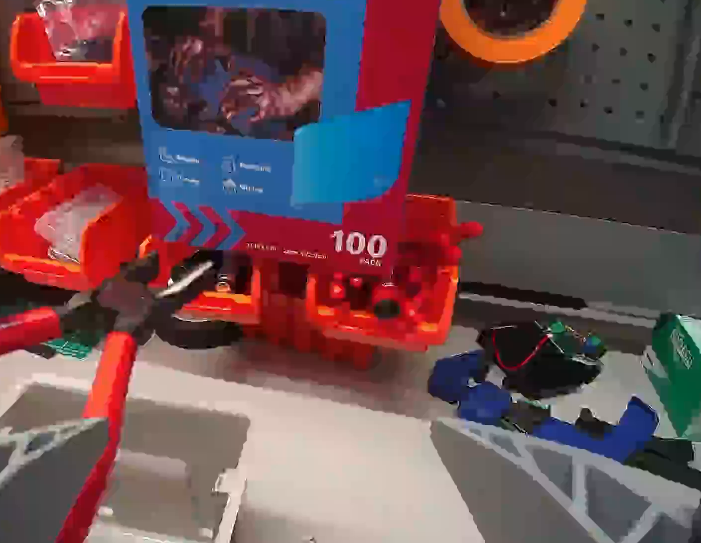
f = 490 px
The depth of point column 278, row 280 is 459 mm.
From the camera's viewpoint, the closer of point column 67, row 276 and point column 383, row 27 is point column 383, row 27.
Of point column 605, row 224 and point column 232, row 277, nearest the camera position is point column 232, row 277.
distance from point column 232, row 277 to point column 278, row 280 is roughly 81 mm
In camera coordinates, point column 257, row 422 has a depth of 407 mm.
